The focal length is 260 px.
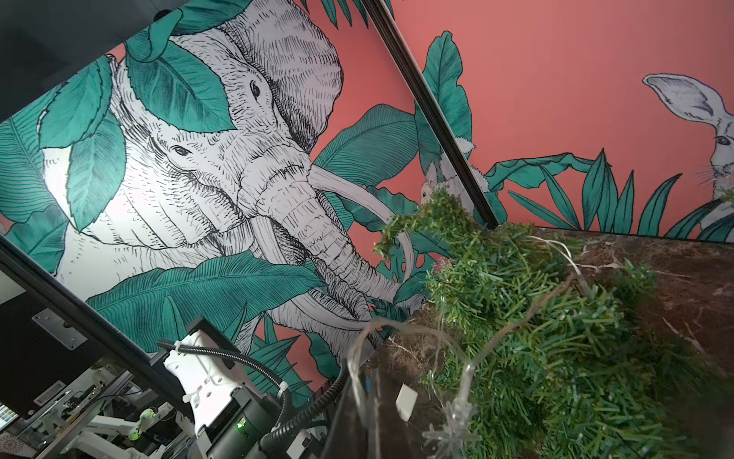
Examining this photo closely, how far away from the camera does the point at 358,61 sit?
722mm

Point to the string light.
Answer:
(468, 365)

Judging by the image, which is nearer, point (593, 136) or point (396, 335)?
point (593, 136)

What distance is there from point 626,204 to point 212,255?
952 mm

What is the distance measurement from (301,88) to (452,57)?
0.39 meters

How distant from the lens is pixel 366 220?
2.548 feet

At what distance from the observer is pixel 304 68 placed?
0.67 meters

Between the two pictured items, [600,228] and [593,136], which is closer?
[593,136]

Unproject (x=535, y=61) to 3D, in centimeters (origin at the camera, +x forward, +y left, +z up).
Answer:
(51.2, -34.3, 32.5)

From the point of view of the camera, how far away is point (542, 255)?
21.4 centimetres

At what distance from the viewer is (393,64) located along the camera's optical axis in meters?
0.76

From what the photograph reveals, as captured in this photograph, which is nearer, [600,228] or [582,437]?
[582,437]

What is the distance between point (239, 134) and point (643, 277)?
0.74 metres

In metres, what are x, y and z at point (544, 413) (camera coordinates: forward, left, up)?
(0.227, -0.161, -0.146)

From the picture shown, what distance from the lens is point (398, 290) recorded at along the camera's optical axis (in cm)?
83.7

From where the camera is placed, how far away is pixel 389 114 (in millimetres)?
769

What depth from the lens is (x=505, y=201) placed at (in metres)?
0.81

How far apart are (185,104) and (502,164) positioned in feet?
2.72
